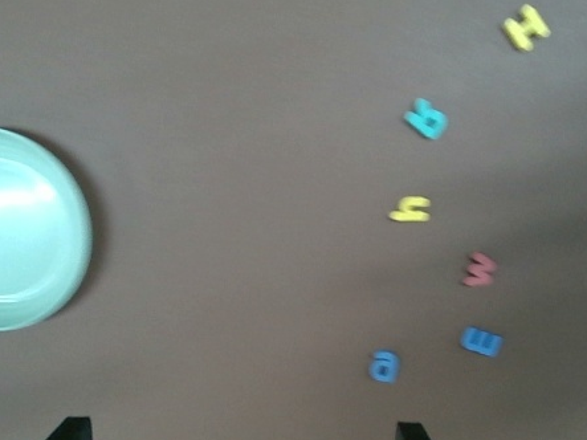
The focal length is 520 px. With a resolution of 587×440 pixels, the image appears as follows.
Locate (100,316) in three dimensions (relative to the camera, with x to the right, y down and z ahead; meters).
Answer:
(-0.201, 0.100, 0.521)

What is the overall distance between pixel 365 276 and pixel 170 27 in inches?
12.26

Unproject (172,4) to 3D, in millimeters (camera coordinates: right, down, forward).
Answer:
(-115, -204, 496)

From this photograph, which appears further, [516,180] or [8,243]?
[516,180]

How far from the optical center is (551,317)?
551 mm

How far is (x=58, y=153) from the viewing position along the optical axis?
0.50 m

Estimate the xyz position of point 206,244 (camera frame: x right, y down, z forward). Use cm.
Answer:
(-8.9, 2.5, 52.0)

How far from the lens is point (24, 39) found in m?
0.49

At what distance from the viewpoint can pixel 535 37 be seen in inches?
20.46

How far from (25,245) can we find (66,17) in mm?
224

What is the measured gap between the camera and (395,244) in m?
0.53

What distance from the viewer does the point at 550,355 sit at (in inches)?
21.87

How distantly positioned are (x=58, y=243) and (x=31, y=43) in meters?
0.19

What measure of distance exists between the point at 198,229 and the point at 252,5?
0.729 feet

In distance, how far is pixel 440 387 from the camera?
0.55 m

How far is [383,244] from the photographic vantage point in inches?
20.95

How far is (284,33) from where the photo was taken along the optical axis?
19.87 inches

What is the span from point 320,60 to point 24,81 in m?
0.29

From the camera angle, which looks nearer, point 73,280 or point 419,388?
point 73,280

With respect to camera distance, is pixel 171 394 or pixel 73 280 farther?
pixel 171 394

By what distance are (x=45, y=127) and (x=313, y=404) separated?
0.40 metres
